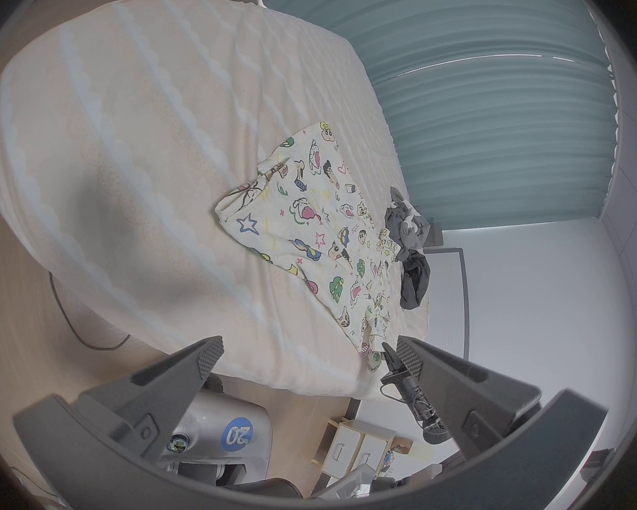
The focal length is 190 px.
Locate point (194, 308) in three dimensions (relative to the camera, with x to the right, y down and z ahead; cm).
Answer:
(-11.2, 5.0, 14.4)

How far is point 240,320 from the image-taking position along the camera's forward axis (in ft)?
0.59

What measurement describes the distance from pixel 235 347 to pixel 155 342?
0.08 metres

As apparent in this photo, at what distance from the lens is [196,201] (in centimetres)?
14.2

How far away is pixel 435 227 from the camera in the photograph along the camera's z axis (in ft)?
6.15

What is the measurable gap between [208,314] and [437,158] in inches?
72.04

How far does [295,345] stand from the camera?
243 mm

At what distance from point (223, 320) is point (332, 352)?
22.5 centimetres

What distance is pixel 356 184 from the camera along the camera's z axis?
0.46 metres

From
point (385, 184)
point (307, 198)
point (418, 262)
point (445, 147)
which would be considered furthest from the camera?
point (445, 147)

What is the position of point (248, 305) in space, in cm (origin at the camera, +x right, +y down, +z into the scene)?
(-7.4, 5.4, 18.6)

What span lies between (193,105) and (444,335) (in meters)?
1.80

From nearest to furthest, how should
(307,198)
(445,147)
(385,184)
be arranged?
(307,198), (385,184), (445,147)

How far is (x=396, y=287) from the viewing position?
75.3 centimetres

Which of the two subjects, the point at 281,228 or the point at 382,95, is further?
the point at 382,95

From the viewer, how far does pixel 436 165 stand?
135.7 centimetres

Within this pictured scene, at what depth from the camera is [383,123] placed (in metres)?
0.92

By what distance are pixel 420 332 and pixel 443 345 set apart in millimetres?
381

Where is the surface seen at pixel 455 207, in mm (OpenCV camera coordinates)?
(1426, -475, 1631)

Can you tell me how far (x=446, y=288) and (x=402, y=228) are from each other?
4.061 ft

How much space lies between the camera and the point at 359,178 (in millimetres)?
474

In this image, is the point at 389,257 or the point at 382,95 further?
the point at 382,95
